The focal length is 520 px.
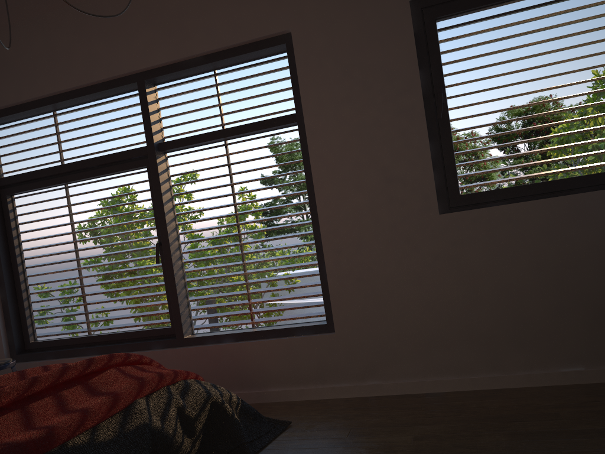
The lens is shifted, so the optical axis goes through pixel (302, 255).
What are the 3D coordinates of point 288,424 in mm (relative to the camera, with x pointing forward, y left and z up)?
(2944, 78, -950)

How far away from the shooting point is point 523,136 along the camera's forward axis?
3026 mm

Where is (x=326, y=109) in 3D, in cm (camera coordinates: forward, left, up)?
(325, -15, 91)

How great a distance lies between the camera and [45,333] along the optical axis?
4152 mm

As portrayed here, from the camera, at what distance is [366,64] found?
3.17 metres

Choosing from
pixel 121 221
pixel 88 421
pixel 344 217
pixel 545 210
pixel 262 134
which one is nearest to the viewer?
pixel 88 421

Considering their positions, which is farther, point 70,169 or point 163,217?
point 70,169

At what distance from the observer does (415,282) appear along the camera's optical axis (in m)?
3.18

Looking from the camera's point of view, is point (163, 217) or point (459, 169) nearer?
point (459, 169)

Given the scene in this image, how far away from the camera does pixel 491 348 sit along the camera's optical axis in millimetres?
3078

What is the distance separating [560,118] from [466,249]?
900 millimetres

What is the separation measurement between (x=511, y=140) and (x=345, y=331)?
4.97 feet

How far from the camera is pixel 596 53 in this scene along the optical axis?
9.51 ft

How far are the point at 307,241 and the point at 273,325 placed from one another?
632mm

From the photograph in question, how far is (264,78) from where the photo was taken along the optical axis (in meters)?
3.53

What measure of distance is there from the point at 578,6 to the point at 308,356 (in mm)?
2569

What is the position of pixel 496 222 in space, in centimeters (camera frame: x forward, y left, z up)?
(303, -112, 19)

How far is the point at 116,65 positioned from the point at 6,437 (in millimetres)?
2700

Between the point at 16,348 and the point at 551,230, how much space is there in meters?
3.92

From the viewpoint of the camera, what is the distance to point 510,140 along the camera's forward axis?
3047mm

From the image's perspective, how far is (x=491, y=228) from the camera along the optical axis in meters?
3.04

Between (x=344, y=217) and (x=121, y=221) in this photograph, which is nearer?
(x=344, y=217)

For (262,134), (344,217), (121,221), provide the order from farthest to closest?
(121,221) > (262,134) > (344,217)
